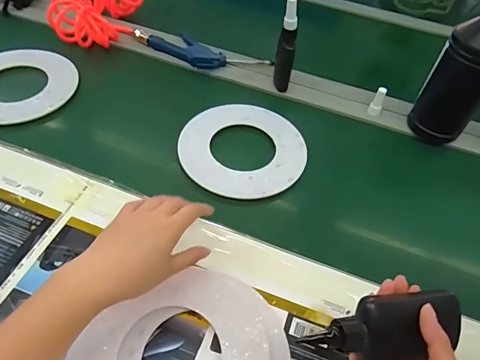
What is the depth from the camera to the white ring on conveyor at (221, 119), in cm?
57.6
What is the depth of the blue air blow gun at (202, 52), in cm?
72.4
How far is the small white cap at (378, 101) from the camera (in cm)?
65.0
